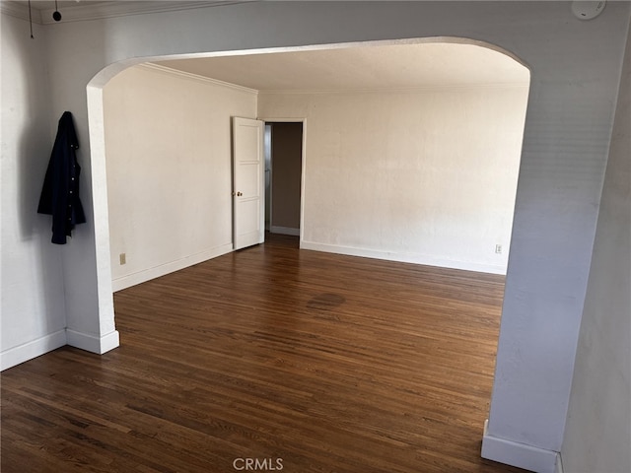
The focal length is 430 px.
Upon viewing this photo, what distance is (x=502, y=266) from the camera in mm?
5656

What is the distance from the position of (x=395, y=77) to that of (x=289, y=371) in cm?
362

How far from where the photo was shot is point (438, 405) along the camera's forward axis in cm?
268

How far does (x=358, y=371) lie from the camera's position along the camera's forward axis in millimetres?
3080

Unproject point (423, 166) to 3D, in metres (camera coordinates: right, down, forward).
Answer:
(1.49, -0.97, 5.91)

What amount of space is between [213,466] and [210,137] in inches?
178

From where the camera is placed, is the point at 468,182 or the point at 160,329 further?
the point at 468,182

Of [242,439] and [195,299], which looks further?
[195,299]

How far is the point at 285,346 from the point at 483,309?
2.15 metres

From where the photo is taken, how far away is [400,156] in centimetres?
602

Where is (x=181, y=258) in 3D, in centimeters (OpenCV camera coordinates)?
(-171, 28, 549)

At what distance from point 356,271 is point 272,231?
310cm

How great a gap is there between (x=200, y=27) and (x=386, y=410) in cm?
253

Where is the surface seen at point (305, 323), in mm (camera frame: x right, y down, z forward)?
(-94, 793, 3896)

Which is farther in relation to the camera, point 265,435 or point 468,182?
point 468,182

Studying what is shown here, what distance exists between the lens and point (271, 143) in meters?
8.16

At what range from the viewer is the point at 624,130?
1.63m

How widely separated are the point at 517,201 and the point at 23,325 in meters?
3.31

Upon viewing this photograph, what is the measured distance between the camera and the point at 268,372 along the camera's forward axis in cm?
302

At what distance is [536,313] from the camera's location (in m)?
2.06

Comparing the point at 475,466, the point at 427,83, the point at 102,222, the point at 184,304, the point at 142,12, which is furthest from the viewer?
the point at 427,83

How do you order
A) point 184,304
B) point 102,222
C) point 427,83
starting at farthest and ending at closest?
point 427,83, point 184,304, point 102,222

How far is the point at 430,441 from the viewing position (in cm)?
235
